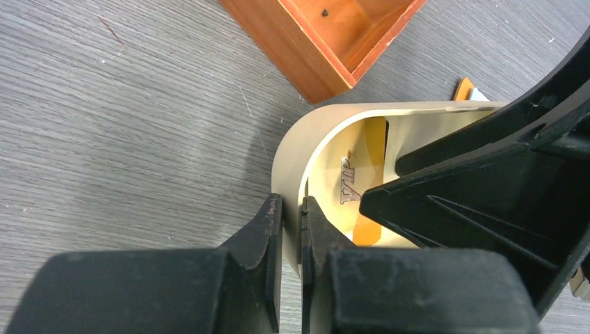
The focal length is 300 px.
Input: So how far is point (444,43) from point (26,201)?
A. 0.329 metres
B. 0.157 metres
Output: A
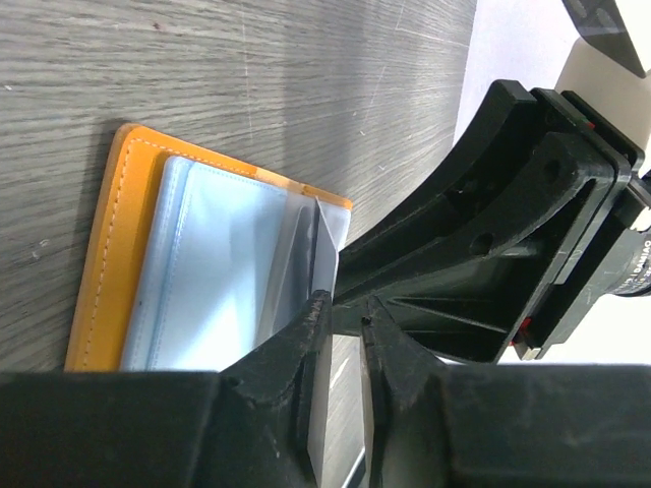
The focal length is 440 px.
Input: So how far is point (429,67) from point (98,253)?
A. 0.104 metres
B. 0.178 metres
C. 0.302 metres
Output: C
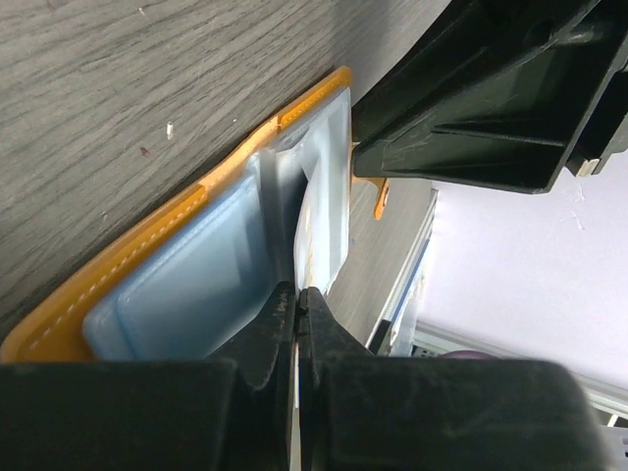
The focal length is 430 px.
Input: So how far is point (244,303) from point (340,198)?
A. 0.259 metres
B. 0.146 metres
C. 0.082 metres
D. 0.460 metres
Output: C
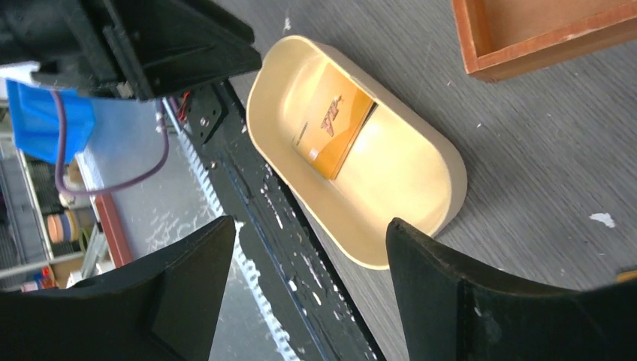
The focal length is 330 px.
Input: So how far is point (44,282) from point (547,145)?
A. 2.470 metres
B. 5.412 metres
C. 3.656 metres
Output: C
